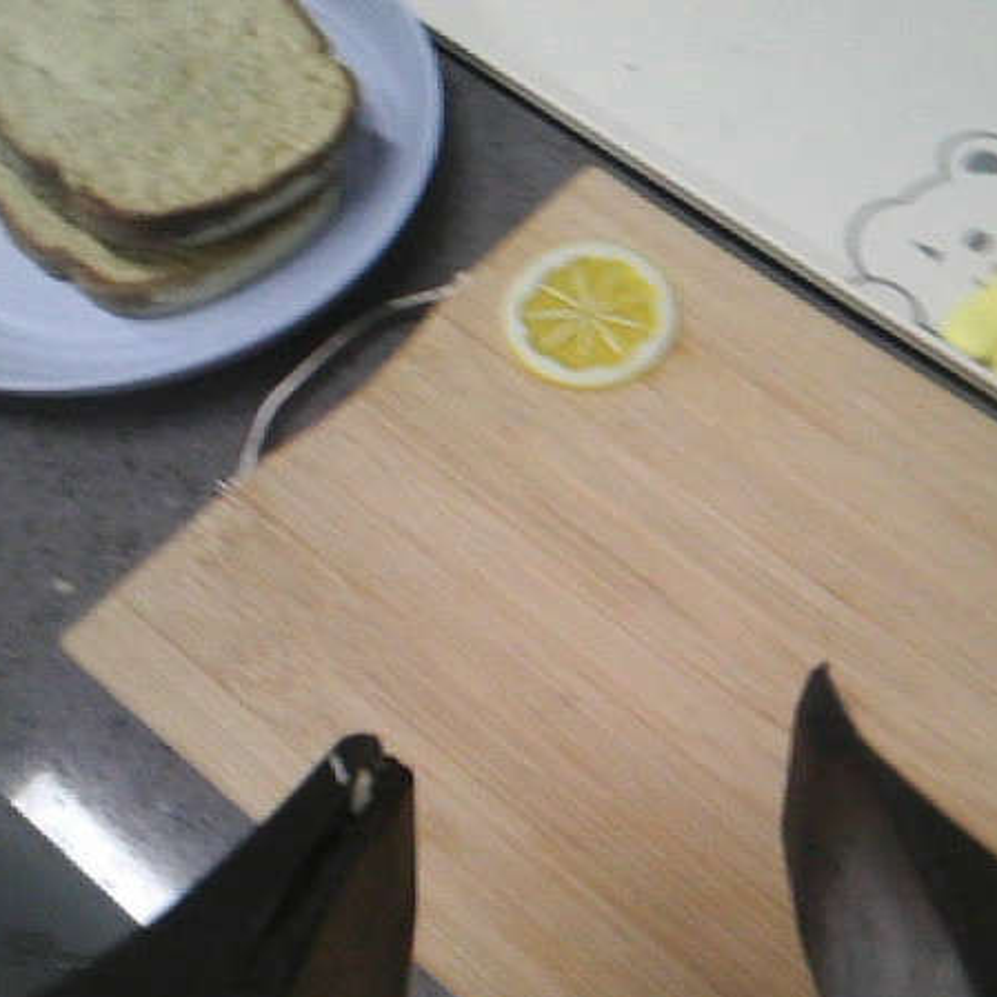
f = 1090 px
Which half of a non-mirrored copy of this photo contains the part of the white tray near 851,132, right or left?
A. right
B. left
A
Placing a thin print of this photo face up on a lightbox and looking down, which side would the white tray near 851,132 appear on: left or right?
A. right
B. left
A
